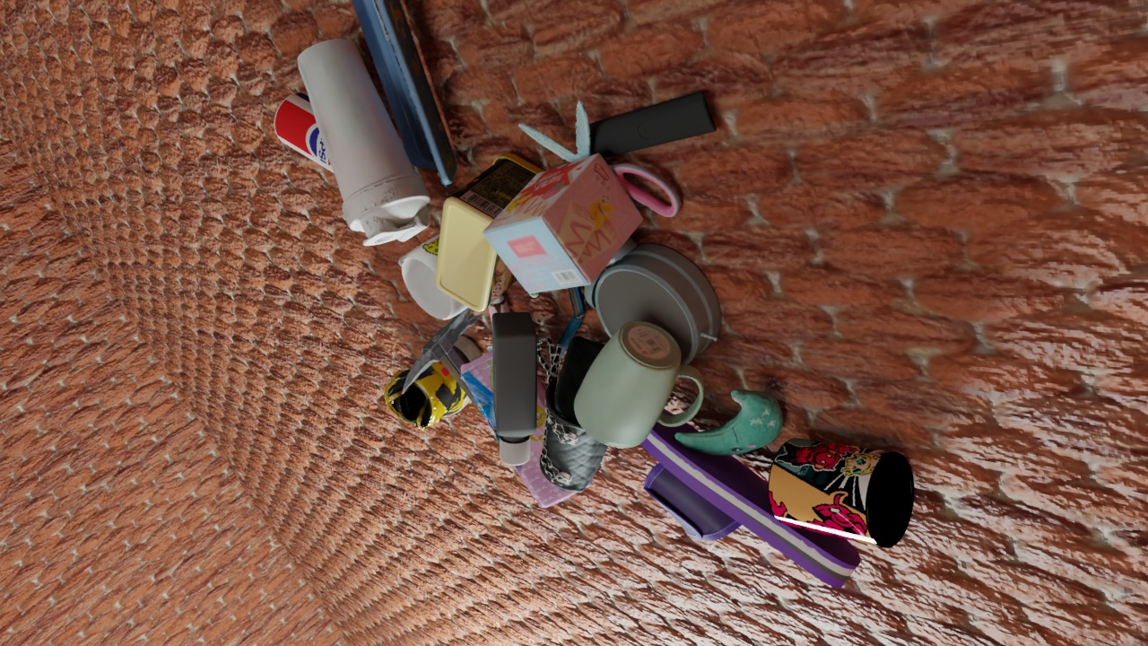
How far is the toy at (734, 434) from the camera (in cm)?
79.5
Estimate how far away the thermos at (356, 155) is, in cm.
90.9
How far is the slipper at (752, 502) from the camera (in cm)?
83.9
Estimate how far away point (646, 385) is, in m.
0.74
